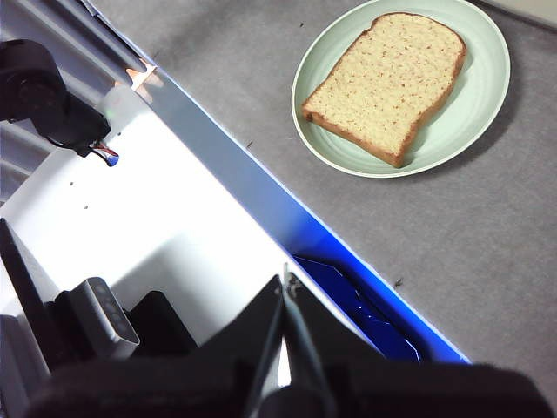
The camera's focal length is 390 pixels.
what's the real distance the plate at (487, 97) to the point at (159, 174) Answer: Around 0.354 metres, point to point.
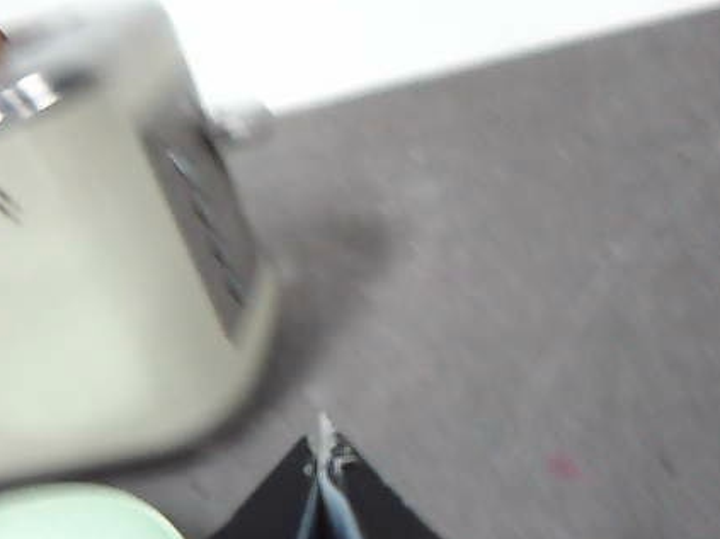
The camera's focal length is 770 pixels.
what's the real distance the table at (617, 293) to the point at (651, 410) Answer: Around 0.086 metres, point to point.
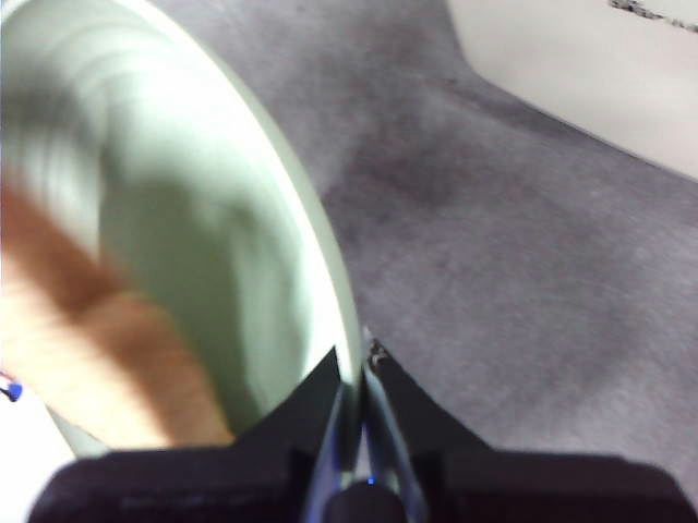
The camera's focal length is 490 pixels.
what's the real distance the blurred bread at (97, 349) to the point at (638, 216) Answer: Around 0.253 metres, point to point.
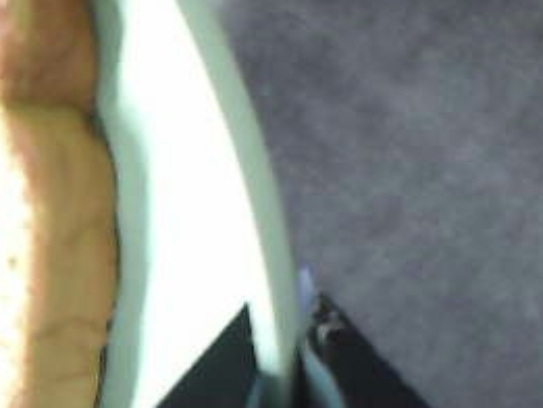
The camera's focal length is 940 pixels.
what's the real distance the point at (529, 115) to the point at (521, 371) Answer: Around 0.071 metres, point to point.
